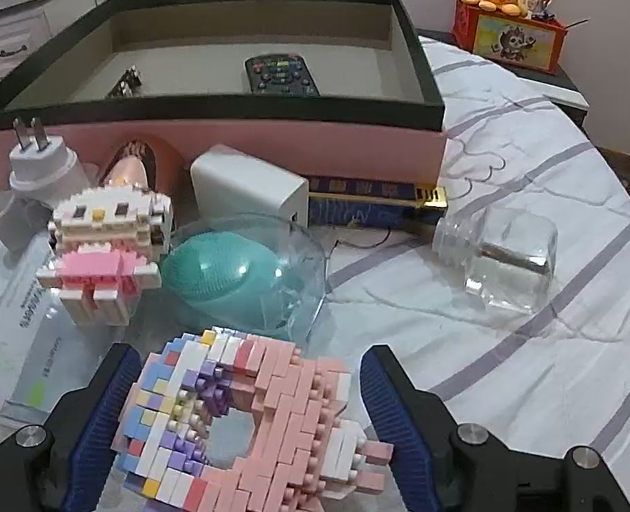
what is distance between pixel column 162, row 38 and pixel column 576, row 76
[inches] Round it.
59 inches.
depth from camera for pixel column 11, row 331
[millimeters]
124 millimeters.
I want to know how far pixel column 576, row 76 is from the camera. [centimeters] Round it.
125 centimeters.
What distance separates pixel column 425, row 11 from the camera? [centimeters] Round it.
120 centimeters.
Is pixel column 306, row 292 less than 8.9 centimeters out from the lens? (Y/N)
N.
